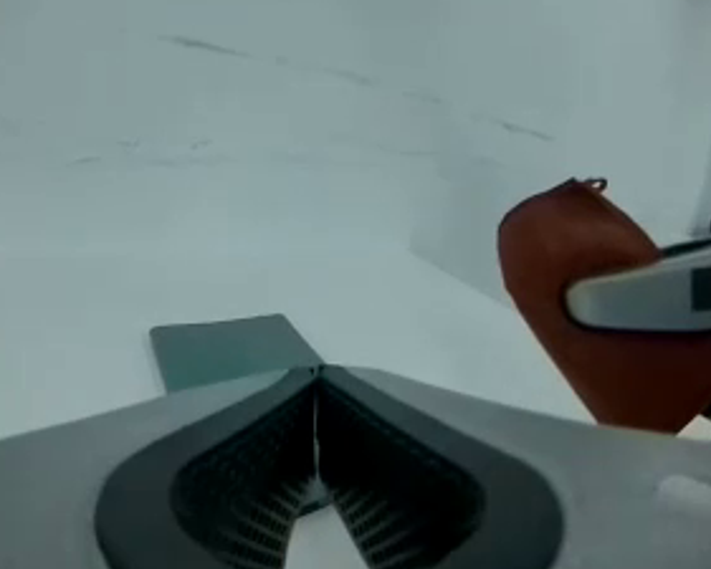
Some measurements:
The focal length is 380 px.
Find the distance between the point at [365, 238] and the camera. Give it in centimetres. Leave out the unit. 72.4
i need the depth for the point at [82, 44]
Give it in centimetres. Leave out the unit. 32.0
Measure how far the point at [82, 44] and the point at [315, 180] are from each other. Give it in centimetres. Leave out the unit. 39.1
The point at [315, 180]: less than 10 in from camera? no
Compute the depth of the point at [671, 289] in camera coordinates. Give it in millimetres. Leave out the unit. 147
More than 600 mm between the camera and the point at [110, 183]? no
